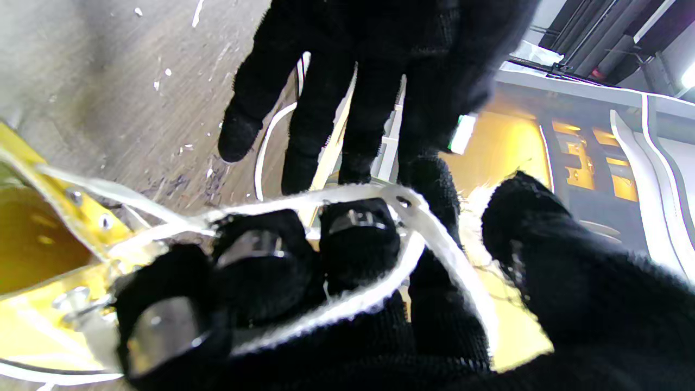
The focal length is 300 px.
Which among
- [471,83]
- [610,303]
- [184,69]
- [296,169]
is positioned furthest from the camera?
[184,69]

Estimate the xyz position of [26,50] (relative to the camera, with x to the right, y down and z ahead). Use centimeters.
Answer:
(-13.5, -6.4, 12.3)

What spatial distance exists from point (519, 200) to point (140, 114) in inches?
8.59

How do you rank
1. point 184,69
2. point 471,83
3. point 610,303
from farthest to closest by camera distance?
1. point 184,69
2. point 471,83
3. point 610,303

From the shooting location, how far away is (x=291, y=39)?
0.14 meters

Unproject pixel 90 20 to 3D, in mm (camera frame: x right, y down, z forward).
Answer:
(-127, -90, 146)

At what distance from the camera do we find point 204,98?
0.842ft

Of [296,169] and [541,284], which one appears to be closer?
[541,284]

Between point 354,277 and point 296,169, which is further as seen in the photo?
point 296,169

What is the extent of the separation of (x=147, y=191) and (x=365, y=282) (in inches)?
8.29

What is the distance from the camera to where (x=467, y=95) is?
4.51 inches

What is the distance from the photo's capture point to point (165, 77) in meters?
0.20

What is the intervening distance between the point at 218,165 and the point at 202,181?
0.03 meters

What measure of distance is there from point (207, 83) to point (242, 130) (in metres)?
0.15

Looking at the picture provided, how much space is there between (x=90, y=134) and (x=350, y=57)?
146mm

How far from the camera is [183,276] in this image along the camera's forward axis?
0.07m

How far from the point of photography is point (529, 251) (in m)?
0.07

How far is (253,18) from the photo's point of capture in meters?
0.31

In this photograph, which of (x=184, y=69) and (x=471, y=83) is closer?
(x=471, y=83)

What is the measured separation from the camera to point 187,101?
23.5 centimetres

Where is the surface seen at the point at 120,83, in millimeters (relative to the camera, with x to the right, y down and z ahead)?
(-131, -68, 171)

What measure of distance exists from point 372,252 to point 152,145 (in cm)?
20.5

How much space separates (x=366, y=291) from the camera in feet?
0.21
